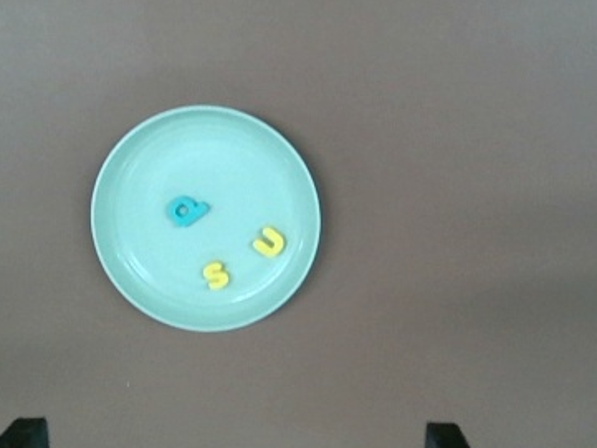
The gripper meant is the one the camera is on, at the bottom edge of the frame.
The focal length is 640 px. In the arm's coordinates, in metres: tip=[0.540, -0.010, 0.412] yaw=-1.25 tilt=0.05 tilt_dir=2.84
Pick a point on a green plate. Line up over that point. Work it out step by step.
Green plate: at (133, 275)
Where the gripper would land: (281, 200)
Offset right in the picture ≈ -0.135 m
Offset up in the picture ≈ -0.067 m
Picture right, in the arm's axes = (cos(yaw), sin(yaw)) = (cos(-1.25), sin(-1.25)) = (0.315, -0.949)
Picture up, in the arm's axes = (-sin(yaw), cos(yaw)) = (0.949, 0.315)
Move = offset right * picture right + offset up * picture up = -0.135 * (0.315, -0.949) + (-0.067) * (0.949, 0.315) = (-0.106, 0.107) m
Goal = tip + move = (0.540, -0.010) + (-0.106, 0.107) = (0.434, 0.097) m
Distance to move = sqrt((-0.106)^2 + 0.107^2) = 0.151 m
Lined up before moving (within 0.02 m)? 0.151 >= 0.02, so no
